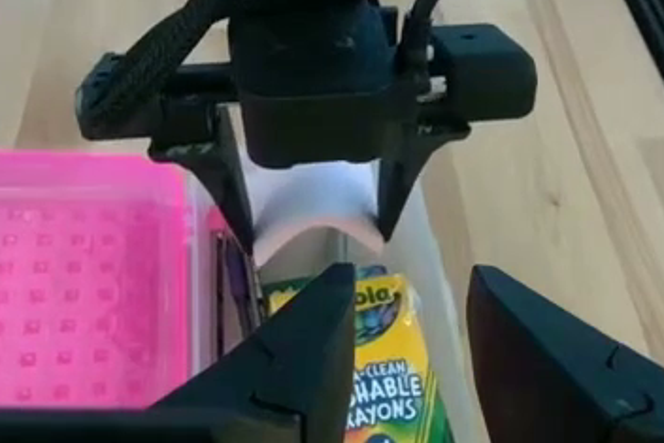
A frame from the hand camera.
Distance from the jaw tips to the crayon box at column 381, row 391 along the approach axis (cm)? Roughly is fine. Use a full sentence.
The forward distance from the fingertips along the gripper's pointing direction to the crayon box at column 381, row 391 is 14 centimetres.

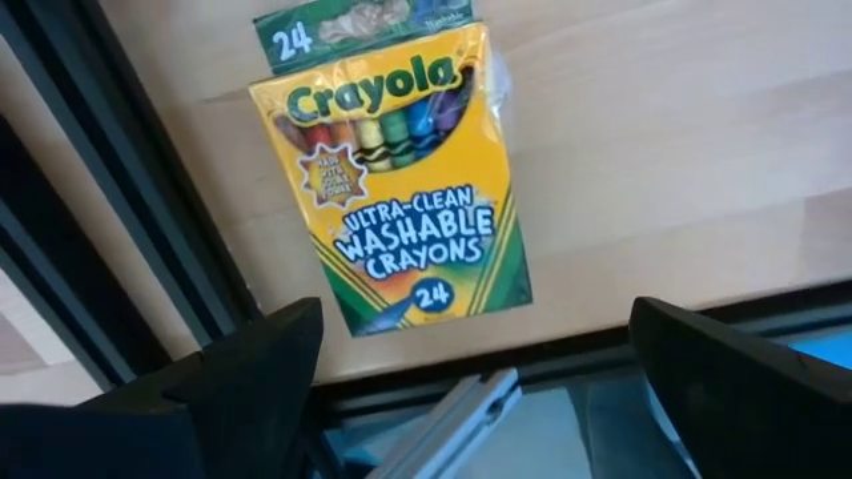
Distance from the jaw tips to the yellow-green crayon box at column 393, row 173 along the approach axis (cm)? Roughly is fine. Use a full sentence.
The forward distance from the fingertips along the gripper's pointing direction to the yellow-green crayon box at column 393, row 173 is 4 centimetres.

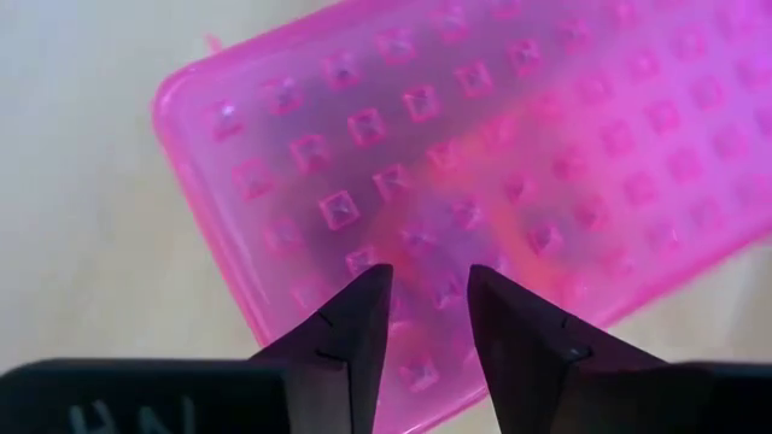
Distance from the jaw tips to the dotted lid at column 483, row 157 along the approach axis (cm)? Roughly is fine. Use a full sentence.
The forward distance from the fingertips along the gripper's pointing direction to the dotted lid at column 483, row 157 is 5 centimetres.

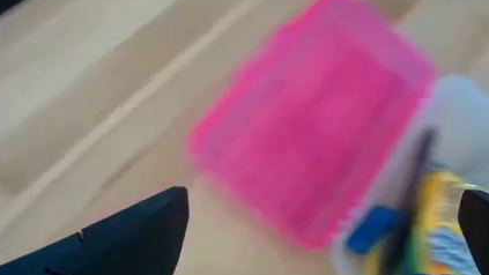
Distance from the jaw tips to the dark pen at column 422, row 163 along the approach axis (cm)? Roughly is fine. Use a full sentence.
The forward distance from the fingertips along the gripper's pointing direction to the dark pen at column 422, row 163 is 22 centimetres.

